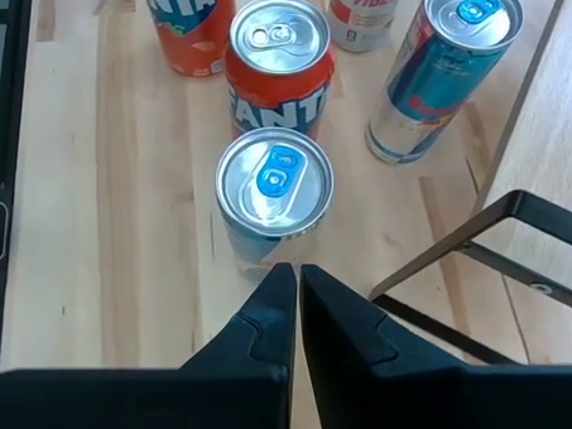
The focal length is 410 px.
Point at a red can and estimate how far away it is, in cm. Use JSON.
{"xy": [280, 61], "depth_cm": 21.5}
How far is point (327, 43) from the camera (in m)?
0.219
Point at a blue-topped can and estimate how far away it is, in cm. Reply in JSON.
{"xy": [467, 22], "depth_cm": 21.1}
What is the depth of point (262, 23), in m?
0.222
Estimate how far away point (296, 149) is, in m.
0.187
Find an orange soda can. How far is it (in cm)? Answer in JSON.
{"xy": [193, 14], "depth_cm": 28.5}
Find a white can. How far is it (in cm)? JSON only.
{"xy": [373, 18], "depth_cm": 32.8}
